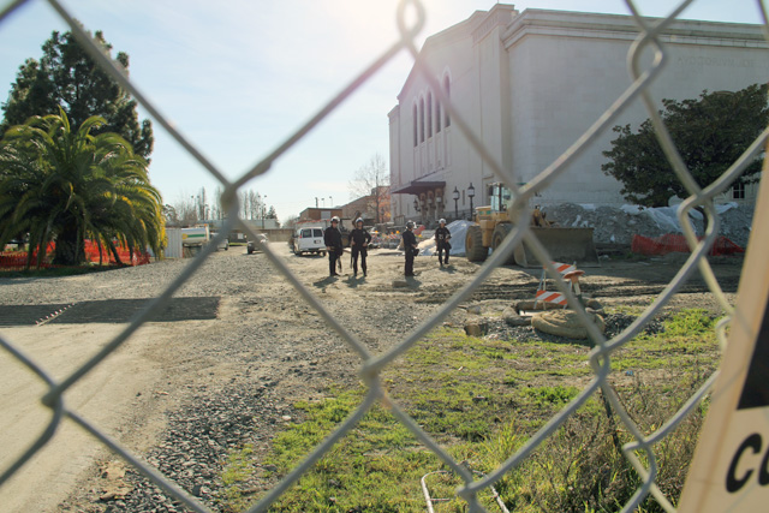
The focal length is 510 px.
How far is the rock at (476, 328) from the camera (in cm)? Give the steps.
Edge pixels: (463, 329), (488, 327)
Physical size ≈ 35.8 cm
Size in the image = sqrt((488 - 463)^2 + (329 - 327)^2) = 25 px
Depth = focal length * physical size / size in the image = 510 * 35.8 / 25 = 730.3 cm
